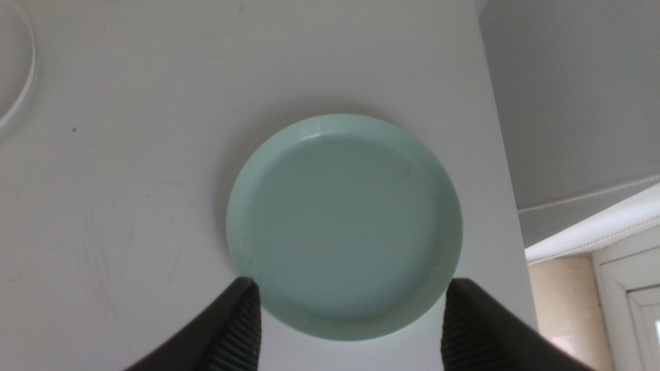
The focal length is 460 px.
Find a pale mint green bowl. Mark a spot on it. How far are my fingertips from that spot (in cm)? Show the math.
Where the fingertips would meet: at (351, 313), depth ≈ 11.9 cm
Pale mint green bowl: at (344, 227), depth ≈ 37.5 cm
Ahead = object depth − fingertip depth = 37.5 − 11.9 = 25.6 cm
Right of the fingertips ≈ 1.0 cm
Down from the fingertips ≈ 0.0 cm
Distance = √(ahead² + right² + down²) = √(25.6² + 1.0² + 0.0²) = 25.6 cm
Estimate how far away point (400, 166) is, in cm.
39.5
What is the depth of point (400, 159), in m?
0.398
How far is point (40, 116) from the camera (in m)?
0.395
